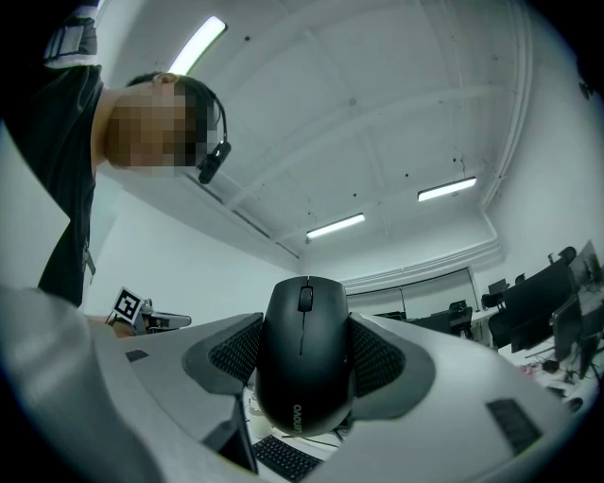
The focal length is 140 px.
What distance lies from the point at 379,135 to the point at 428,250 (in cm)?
271.6

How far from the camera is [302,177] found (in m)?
2.489

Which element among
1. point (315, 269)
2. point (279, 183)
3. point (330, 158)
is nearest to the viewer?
point (330, 158)

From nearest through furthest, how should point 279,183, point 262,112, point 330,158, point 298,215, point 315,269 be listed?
point 262,112 < point 330,158 < point 279,183 < point 298,215 < point 315,269

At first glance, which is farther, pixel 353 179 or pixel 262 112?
pixel 353 179

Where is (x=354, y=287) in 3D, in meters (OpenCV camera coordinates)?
(1.300, 1.144, 3.303)

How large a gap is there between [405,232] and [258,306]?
3843 millimetres

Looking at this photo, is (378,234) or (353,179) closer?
(353,179)

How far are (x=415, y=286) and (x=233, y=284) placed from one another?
408.9cm

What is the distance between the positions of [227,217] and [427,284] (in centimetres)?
493.8

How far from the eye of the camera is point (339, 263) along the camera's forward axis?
3923 millimetres

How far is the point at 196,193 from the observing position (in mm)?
2366

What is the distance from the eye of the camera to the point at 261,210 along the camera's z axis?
10.649ft

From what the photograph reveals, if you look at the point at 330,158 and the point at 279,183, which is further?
the point at 279,183

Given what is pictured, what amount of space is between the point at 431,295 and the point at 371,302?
59.74 inches

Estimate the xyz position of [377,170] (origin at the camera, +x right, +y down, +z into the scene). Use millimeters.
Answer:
(1346, -1274, 2224)

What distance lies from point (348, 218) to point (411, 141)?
1.733 m

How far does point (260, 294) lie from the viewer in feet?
9.403

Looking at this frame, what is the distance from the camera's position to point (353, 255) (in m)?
3.768

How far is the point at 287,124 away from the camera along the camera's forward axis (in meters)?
1.719

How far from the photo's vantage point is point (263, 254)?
11.243 feet

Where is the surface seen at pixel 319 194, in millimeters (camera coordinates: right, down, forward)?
(362, -959, 2800)

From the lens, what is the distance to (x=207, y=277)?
206.3cm
